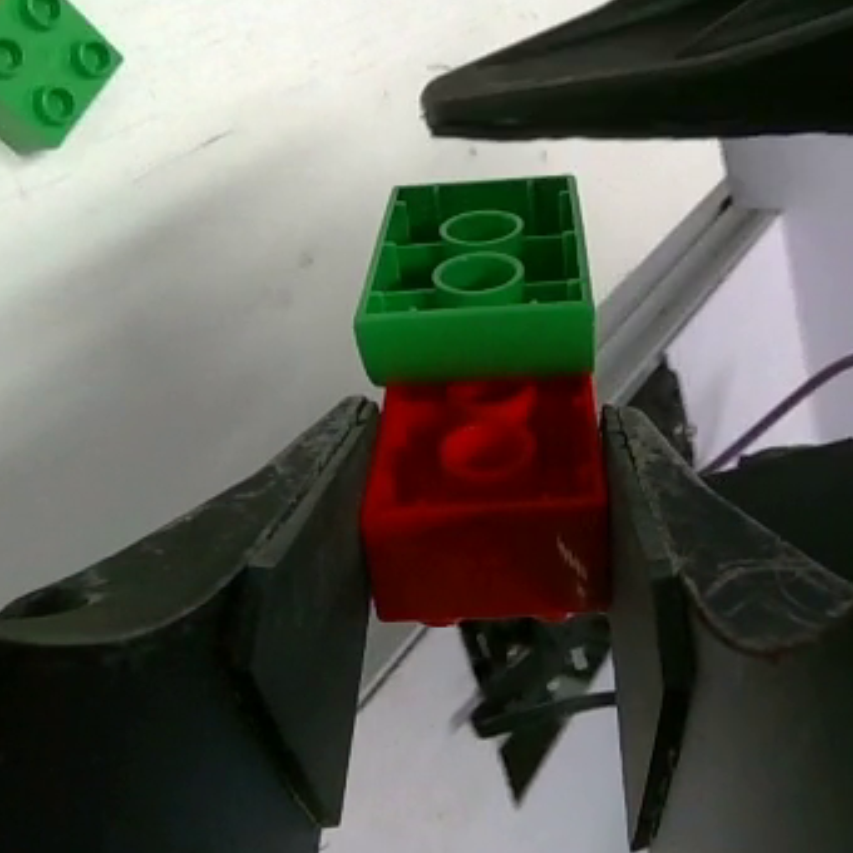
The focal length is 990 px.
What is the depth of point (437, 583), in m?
0.133
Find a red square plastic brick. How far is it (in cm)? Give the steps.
Pixel: (487, 492)
Edge pixels: (477, 383), (490, 618)
Apparent size = √((490 - 477)² + (618 - 383)²) = 235 px
Physical size ≈ 3.3 cm
Distance = focal length · physical size / apparent size = 990 · 3.3 / 235 = 13.9 cm
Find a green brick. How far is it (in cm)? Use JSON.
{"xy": [477, 292], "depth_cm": 13.6}
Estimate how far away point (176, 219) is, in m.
0.290
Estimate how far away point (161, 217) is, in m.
0.286
